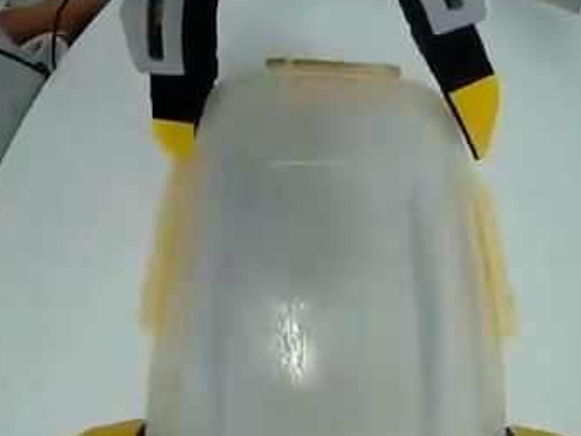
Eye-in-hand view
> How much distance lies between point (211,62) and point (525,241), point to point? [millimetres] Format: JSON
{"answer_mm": 203}
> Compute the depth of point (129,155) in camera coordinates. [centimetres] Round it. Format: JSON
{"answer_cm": 23}
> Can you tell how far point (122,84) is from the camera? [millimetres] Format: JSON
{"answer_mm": 270}
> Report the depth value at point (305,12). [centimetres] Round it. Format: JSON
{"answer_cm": 32}
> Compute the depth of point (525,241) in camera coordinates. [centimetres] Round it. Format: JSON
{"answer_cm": 19}
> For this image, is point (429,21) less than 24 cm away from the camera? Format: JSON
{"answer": true}
